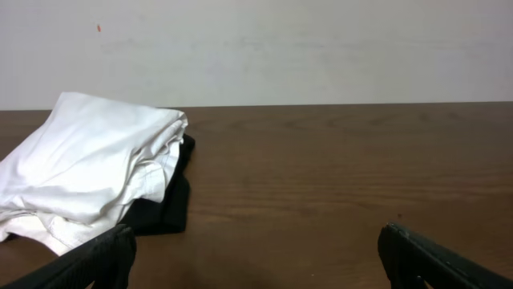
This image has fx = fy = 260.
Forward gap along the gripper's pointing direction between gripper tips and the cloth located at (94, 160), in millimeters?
180 millimeters

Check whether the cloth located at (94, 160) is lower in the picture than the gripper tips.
No

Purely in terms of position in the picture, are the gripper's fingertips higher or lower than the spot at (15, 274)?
Higher

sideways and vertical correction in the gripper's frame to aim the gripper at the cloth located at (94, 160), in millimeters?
Left by 182 millimeters, then down by 71 millimeters

